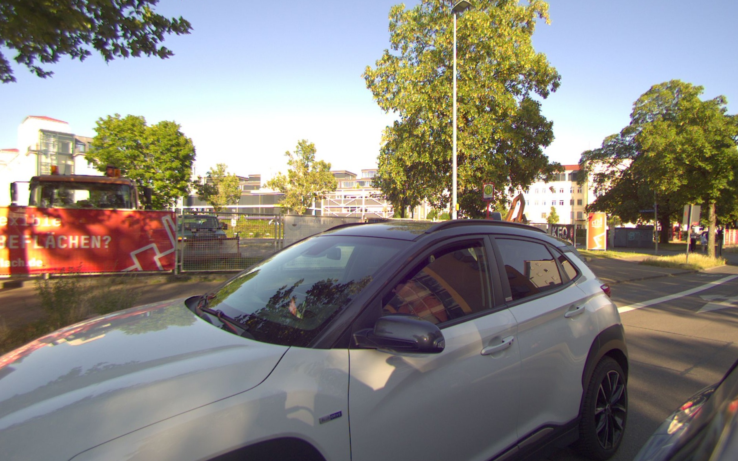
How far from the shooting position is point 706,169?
21.0m

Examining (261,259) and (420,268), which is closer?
(261,259)

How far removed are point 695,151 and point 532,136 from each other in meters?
10.7

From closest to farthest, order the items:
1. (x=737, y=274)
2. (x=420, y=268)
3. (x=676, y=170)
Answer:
(x=420, y=268)
(x=737, y=274)
(x=676, y=170)

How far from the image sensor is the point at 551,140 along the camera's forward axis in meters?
15.4

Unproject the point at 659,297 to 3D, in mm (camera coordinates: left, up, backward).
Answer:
(-6978, -1548, -9412)

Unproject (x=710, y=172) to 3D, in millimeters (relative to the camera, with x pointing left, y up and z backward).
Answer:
(-18445, 3015, -21118)

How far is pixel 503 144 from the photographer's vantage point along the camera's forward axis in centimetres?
1919

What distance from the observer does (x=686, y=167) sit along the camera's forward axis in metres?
21.8

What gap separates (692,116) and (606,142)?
2007 centimetres

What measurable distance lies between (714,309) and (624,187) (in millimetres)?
40130

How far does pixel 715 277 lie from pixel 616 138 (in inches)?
1183

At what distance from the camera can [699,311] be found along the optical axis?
7638 millimetres

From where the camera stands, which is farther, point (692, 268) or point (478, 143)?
point (692, 268)

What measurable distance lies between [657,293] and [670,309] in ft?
8.36

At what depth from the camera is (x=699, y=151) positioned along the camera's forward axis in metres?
19.9

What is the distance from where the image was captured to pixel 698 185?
21.5 meters

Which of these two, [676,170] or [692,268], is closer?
[692,268]

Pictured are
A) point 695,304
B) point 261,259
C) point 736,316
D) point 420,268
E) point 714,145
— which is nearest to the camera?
point 261,259

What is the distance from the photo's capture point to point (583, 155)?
39825mm

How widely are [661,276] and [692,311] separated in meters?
8.13

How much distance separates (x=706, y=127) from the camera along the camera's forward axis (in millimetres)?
22140

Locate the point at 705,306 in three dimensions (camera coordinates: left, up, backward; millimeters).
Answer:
(-7053, -1532, -8225)
